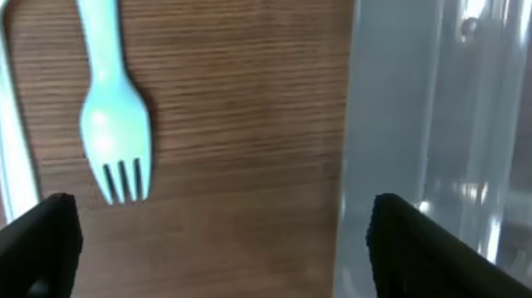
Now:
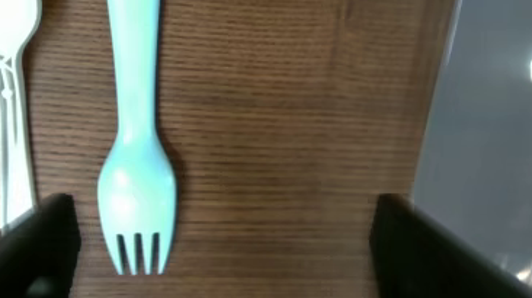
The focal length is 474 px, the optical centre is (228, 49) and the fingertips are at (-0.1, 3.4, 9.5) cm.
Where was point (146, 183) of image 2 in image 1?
[122, 119]
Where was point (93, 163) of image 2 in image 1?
[74, 108]
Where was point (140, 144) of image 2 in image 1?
[113, 86]
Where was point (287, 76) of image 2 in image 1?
[231, 12]
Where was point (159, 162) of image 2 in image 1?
[131, 99]
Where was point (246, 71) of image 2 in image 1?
[196, 12]
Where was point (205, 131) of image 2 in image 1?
[168, 68]
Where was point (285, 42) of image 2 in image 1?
out of view
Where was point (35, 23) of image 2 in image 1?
out of view
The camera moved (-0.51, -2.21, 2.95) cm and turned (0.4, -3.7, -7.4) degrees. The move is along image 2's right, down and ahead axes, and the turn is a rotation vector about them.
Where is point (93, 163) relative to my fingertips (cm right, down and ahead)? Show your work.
Match in image 1: (74, 108)
Lens distortion: small
Without the rotation = (74, 108) rotated by (-0.4, 3.7, 7.4) degrees = (101, 92)
Disparity in y = 92 - 163 = -71 px
Pixels from centre = 92 - 49 = 43 px
Depth = (focal length · move down - pixels from centre · move ahead) / disparity = (474 · (-2.21) - 43 · 2.95) / (-71) = (-1047.54 - 126.85) / (-71) = -1174.39 / (-71) = 16.5 cm
Right of the camera = (x - centre x) · depth / focal length = (93 - 228) · 16.5 / 474 = -4.7 cm
Down from the camera = (y - centre y) · depth / focal length = (163 - 49) · 16.5 / 474 = 4.0 cm
From the fingertips = (right, down, depth) - fingertips = (-4.7, 4.0, 16.5) - (-0.1, 3.4, 9.5) = (-4.6, 0.6, 7.0) cm
Is that point where the fingertips would close? no
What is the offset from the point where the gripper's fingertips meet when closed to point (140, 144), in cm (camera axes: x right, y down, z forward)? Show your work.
Match in image 1: (113, 86)
Lens distortion: small
Without the rotation = (113, 86) rotated by (-0.4, 3.7, 7.4) degrees = (141, 76)
Disparity in y = 76 - 144 = -68 px
Pixels from centre = 76 - 49 = 27 px
Depth = (focal length · move down - pixels from centre · move ahead) / disparity = (474 · (-2.21) - 27 · 2.95) / (-68) = (-1047.54 - 79.65) / (-68) = -1127.19 / (-68) = 16.6 cm
Right of the camera = (x - centre x) · depth / focal length = (140 - 228) · 16.6 / 474 = -3.1 cm
Down from the camera = (y - centre y) · depth / focal length = (144 - 49) · 16.6 / 474 = 3.3 cm
From the fingertips = (right, down, depth) - fingertips = (-3.1, 3.3, 16.6) - (-0.1, 3.4, 9.5) = (-3.0, -0.1, 7.1) cm
Is that point where the fingertips would close? no
